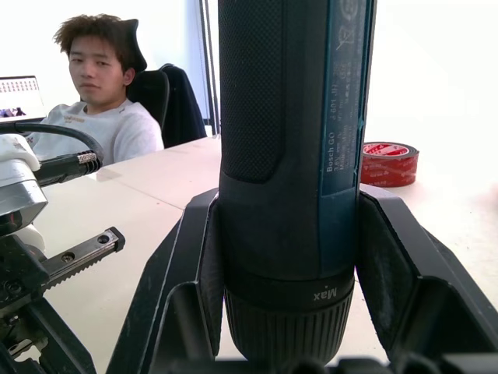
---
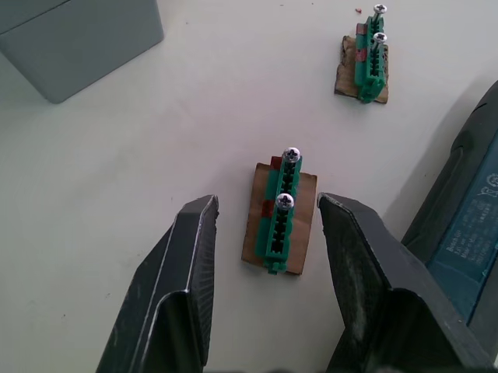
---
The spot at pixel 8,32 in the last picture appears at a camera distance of 0.119 m.
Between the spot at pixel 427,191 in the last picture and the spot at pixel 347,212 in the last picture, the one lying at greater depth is the spot at pixel 427,191 in the last picture.
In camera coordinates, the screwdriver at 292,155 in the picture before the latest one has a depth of 0.067 m.
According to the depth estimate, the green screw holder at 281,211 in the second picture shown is 0.115 m from the camera.
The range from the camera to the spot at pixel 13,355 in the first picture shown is 0.144 m.
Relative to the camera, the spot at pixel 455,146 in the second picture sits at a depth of 0.130 m.
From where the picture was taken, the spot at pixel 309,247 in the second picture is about 0.125 m away.
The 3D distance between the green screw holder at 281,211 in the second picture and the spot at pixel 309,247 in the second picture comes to 0.022 m.
